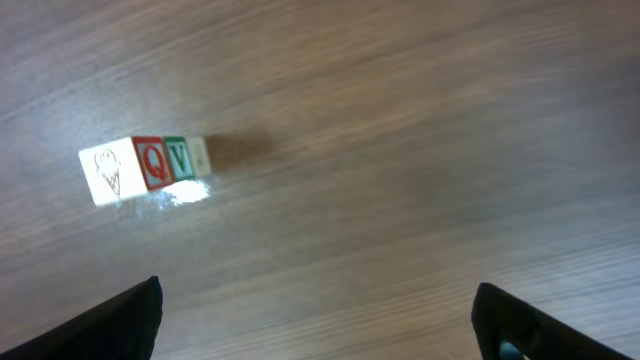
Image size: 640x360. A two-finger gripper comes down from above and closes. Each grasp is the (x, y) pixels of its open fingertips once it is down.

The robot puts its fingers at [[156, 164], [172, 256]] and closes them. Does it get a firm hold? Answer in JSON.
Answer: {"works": false, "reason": "finger_hits_object"}

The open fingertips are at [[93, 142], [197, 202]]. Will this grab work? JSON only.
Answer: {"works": true}

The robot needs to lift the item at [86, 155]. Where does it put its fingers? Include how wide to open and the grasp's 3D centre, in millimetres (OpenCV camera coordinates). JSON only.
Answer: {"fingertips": [[114, 213], [178, 109]], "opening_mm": 76, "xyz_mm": [-101, -9, 190]}

